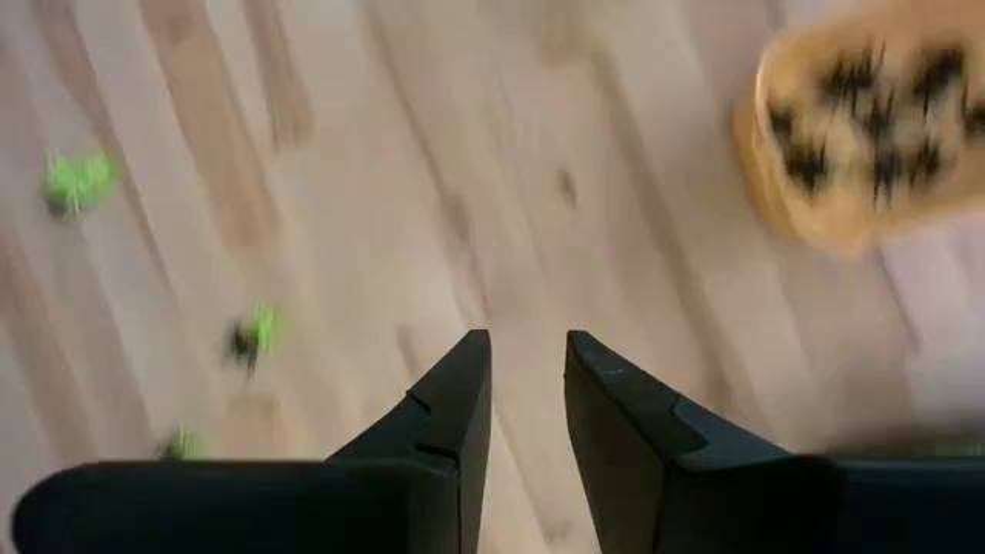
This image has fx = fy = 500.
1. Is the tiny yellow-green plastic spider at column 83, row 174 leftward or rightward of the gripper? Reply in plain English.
Relative to the end effector, the tiny yellow-green plastic spider at column 83, row 174 falls on the left.
